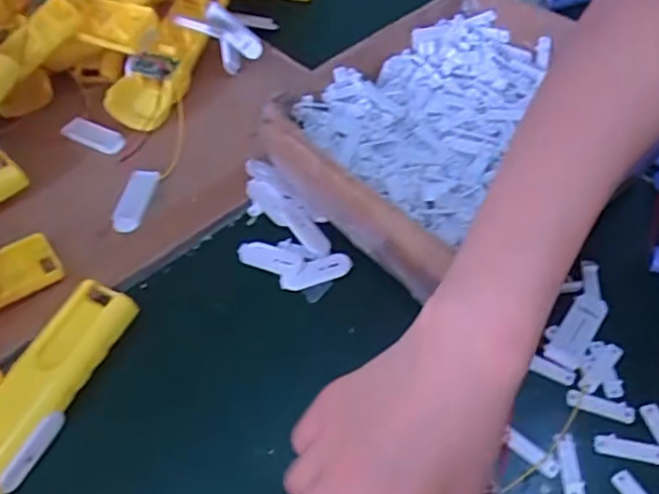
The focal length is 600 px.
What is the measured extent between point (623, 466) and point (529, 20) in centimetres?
34.5

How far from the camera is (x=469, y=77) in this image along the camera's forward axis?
0.487 meters

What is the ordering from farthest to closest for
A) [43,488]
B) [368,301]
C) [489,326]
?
[368,301] > [43,488] > [489,326]

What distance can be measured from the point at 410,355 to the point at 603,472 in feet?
0.517

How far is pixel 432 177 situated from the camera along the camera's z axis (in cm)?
41.7

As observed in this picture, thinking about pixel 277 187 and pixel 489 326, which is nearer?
pixel 489 326

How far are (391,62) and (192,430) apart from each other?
31.3 centimetres

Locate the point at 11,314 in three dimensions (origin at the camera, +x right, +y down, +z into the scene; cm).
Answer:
(-21.7, 4.6, 41.4)

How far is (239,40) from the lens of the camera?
54.7cm

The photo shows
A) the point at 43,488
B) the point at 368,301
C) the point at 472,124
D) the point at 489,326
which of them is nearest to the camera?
the point at 489,326

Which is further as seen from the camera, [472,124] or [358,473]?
[472,124]

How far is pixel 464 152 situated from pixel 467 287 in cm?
20.6

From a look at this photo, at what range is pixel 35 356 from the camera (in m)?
0.365

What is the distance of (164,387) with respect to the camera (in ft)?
1.234

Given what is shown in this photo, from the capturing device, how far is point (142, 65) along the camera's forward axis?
51.7cm

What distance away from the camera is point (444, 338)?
26.1 centimetres

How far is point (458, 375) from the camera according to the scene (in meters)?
0.255

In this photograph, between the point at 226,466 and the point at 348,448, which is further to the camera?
the point at 226,466

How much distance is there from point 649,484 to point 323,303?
0.218m

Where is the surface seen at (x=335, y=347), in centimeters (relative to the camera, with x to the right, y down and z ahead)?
(0.4, 6.6, 39.6)

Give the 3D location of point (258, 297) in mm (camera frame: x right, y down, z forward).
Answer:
(-49, 34, 416)

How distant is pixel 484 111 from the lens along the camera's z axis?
466 millimetres

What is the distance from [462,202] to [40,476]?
307 millimetres
